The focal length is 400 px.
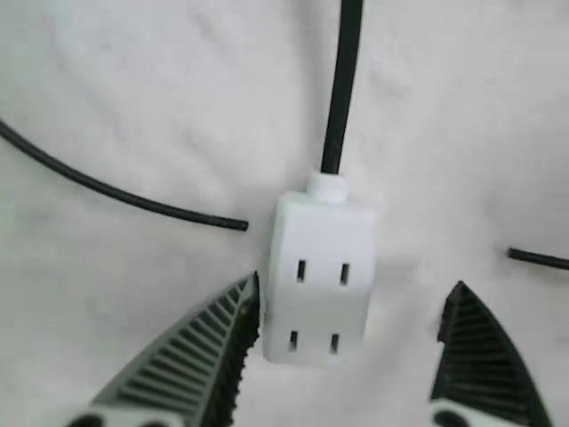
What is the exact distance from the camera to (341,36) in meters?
0.103

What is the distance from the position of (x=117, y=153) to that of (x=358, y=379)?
114 mm

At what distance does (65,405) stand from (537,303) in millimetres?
177

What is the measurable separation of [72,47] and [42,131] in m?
0.027

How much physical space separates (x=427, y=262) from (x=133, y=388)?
9.5 centimetres

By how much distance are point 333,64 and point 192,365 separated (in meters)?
0.087

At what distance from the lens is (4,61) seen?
0.117 meters

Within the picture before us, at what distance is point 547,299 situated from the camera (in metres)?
0.135

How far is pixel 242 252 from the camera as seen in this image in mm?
134

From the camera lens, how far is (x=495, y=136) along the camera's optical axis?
0.120m

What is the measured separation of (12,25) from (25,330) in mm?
103

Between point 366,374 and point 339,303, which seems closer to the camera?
point 339,303

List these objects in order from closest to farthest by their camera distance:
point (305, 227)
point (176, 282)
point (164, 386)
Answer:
1. point (164, 386)
2. point (305, 227)
3. point (176, 282)

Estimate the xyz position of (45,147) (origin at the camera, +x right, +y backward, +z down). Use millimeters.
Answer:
(-74, -125, -21)

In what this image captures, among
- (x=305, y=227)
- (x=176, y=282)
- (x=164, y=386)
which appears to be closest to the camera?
(x=164, y=386)

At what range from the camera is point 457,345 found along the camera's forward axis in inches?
3.74

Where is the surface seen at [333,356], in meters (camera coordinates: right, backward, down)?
(0.015, -0.120, 0.042)

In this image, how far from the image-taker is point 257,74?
11.6 cm

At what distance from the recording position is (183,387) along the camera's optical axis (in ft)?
0.271

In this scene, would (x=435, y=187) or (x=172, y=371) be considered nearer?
(x=172, y=371)

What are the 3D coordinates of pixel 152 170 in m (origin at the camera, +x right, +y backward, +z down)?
(-0.041, -0.126, -0.014)

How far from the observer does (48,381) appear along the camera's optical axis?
15.2 cm

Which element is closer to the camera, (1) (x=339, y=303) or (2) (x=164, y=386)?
(2) (x=164, y=386)
